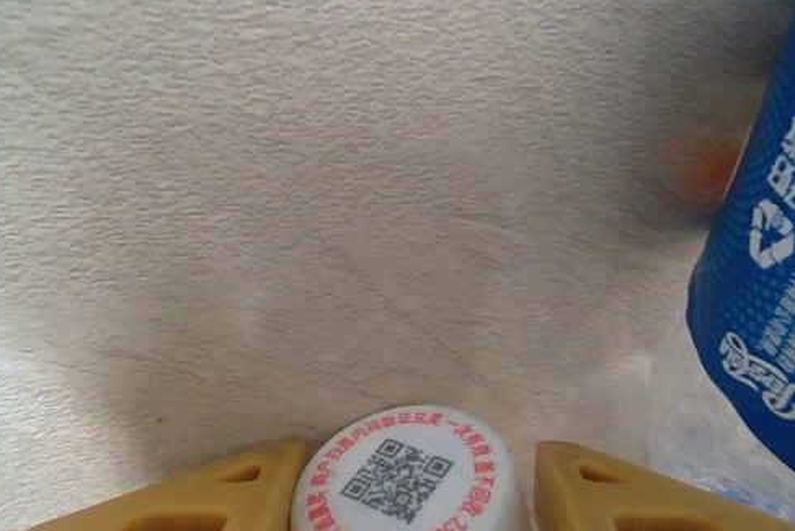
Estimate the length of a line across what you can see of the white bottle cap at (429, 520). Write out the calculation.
Actual size ≈ 2.9 cm
Opposite edges: (293, 520), (529, 520)
Size in pixels = 529 - 293 = 236 px
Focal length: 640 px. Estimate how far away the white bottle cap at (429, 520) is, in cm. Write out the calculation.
Distance from the camera = focal length × actual size / size in pixels = 640 × 2.9 / 236 = 7.9 cm
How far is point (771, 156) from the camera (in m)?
0.066
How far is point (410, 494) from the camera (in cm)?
7.8
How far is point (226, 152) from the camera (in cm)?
6.2
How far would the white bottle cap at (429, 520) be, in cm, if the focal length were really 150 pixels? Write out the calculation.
Distance from the camera = focal length × actual size / size in pixels = 150 × 2.9 / 236 = 1.8 cm
